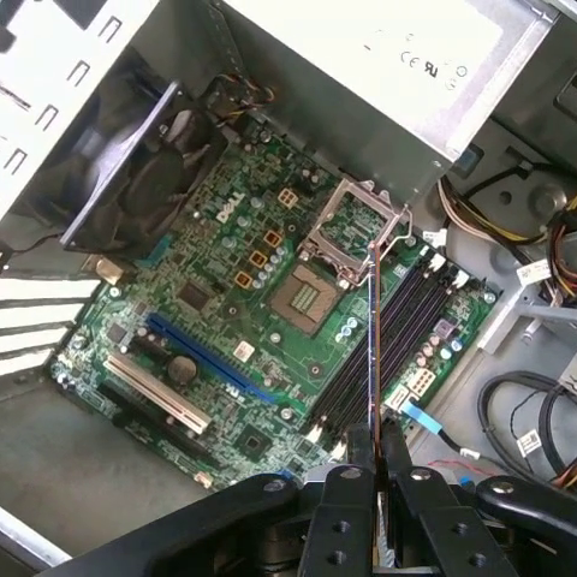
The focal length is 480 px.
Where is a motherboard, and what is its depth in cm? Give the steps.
Location: (222, 351)
Edge pixels: (175, 464), (377, 195)
Size in the image = sqrt((377 - 175)**2 + (464 - 195)**2) = 336 px
Physical size ~ 24.6 cm
Depth = focal length * physical size / size in the image = 480 * 24.6 / 336 = 35.1 cm
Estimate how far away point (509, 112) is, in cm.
33.4
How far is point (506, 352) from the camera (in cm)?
36.6
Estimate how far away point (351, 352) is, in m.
0.348
